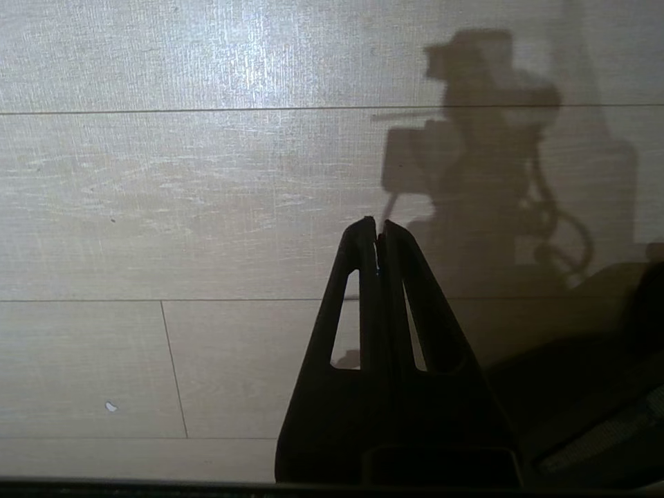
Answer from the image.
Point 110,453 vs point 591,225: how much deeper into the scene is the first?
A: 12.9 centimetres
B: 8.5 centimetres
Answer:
A
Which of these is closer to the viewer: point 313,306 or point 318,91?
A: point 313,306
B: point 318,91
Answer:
B
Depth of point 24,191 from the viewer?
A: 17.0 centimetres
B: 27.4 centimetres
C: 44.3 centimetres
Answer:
C
